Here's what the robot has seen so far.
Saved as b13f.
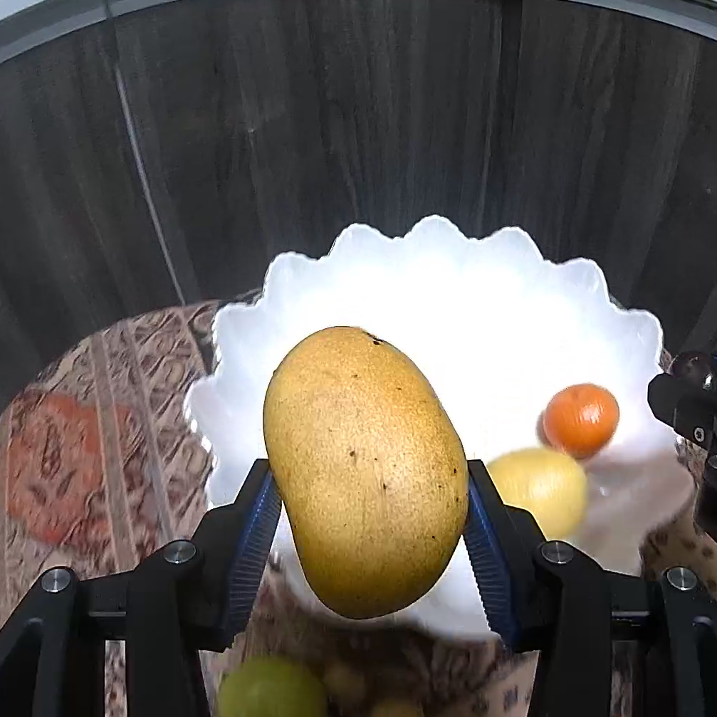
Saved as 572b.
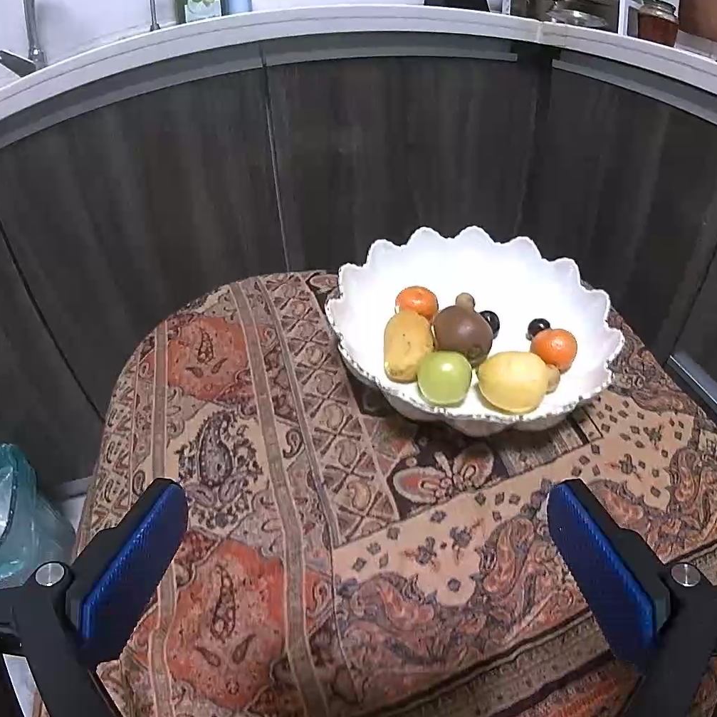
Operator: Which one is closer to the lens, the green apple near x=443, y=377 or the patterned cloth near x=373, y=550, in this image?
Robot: patterned cloth
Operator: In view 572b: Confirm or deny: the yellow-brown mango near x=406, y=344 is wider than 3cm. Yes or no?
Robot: yes
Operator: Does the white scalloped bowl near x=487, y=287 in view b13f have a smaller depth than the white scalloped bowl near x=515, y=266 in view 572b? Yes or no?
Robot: yes
